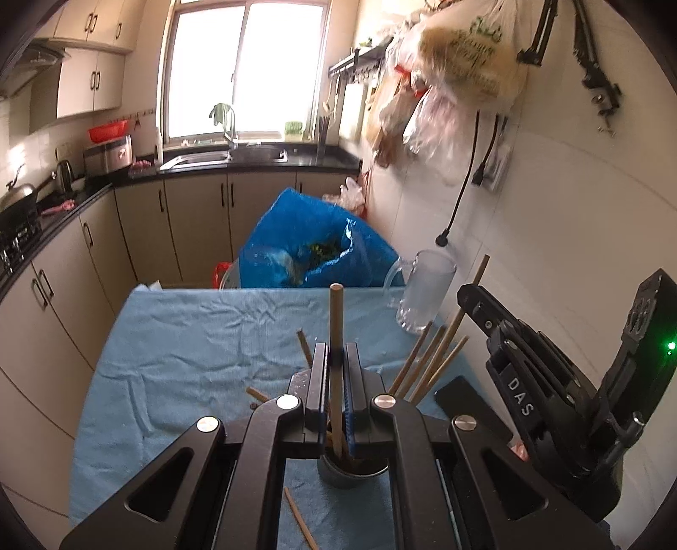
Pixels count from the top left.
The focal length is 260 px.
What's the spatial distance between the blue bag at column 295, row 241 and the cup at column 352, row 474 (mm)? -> Looks like 670 millimeters.
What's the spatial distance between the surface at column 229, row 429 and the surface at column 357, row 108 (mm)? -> Looks like 1526 millimeters.
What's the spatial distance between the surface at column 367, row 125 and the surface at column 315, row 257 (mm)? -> Looks like 634 millimeters.
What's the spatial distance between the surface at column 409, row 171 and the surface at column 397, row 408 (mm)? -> Looks like 911 millimeters.
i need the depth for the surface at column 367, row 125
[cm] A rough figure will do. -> Roughly 95 centimeters from the viewpoint.
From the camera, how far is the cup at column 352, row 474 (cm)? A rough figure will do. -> Maybe 20 centimeters.
